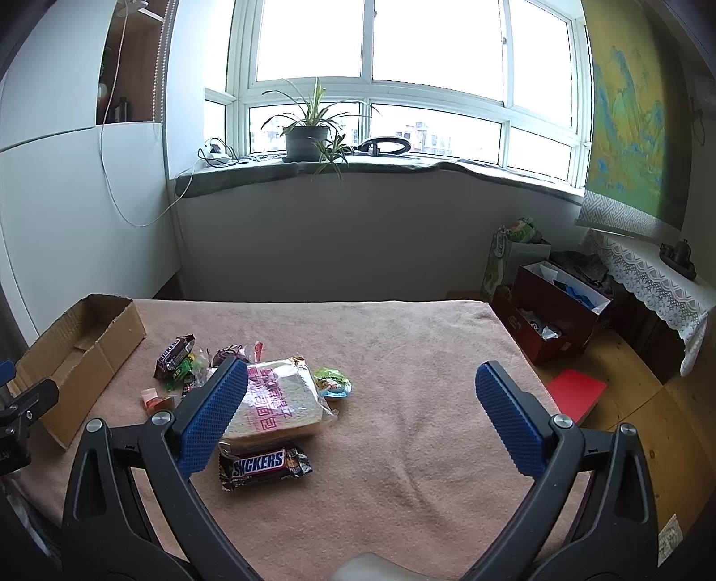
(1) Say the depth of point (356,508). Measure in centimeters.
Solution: Around 17.2 cm
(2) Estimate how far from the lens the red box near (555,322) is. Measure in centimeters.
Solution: Around 64.3 cm
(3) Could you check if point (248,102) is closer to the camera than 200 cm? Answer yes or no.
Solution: Yes
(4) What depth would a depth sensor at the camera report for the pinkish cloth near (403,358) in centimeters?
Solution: Around 34.5 cm
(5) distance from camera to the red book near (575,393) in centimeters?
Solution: Around 50.2 cm
